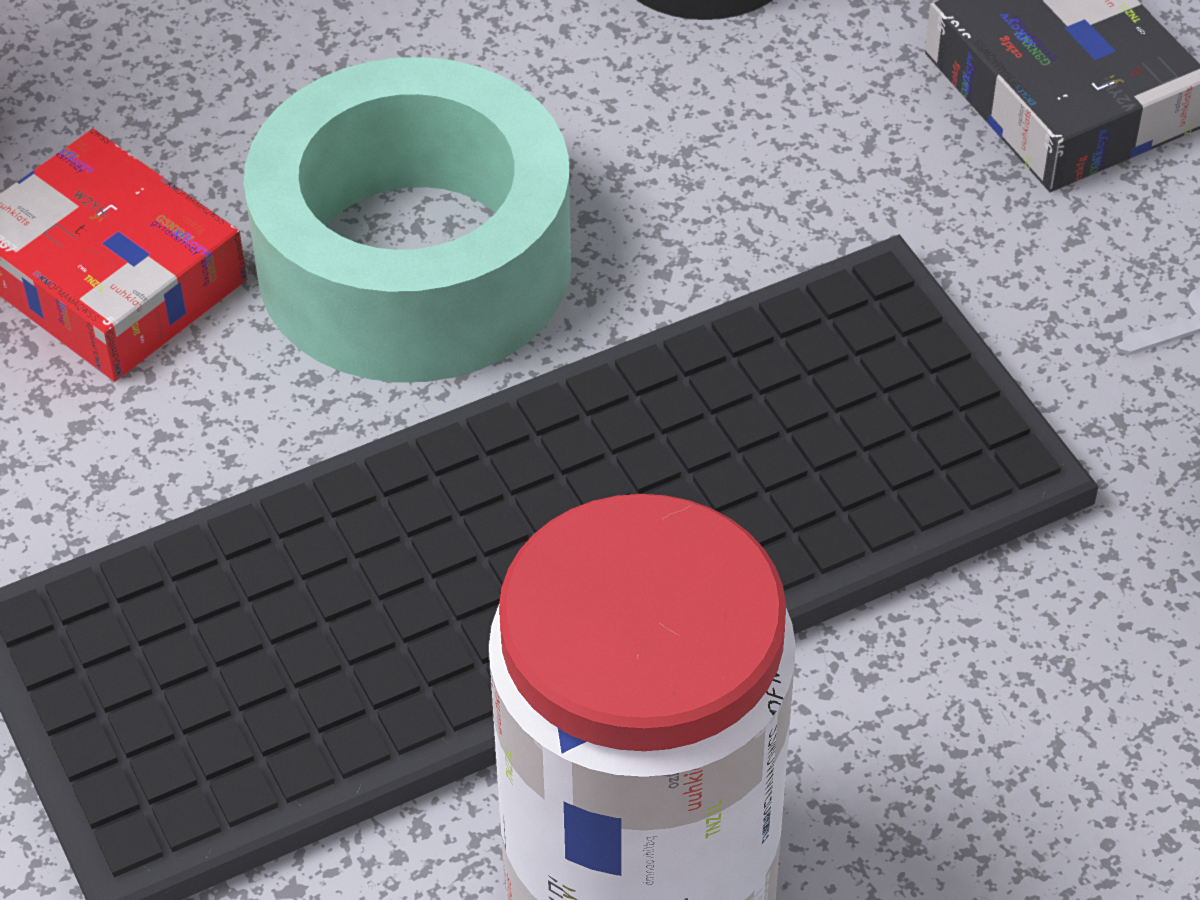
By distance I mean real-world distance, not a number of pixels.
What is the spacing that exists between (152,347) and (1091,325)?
1.096 ft

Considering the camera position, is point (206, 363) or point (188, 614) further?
point (206, 363)

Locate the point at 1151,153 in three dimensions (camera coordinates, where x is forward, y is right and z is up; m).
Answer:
(1.076, 0.207, 0.111)

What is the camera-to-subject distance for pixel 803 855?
888 mm

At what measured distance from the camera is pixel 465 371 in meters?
1.009

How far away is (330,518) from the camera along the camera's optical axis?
3.128 feet

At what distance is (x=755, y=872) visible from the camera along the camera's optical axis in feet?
2.699

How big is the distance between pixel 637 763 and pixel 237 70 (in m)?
0.448

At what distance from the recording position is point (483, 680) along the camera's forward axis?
0.909m

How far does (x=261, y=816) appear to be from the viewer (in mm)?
881

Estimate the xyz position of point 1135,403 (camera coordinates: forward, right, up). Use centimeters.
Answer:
(100.0, 18.7, 1.6)

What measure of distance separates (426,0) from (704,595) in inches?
17.18

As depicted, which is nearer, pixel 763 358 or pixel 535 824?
pixel 535 824

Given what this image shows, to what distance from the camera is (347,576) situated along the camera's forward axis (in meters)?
0.935

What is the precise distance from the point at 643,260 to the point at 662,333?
0.050 m

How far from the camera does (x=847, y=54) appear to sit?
111.0 centimetres

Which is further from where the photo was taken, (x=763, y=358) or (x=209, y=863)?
(x=763, y=358)
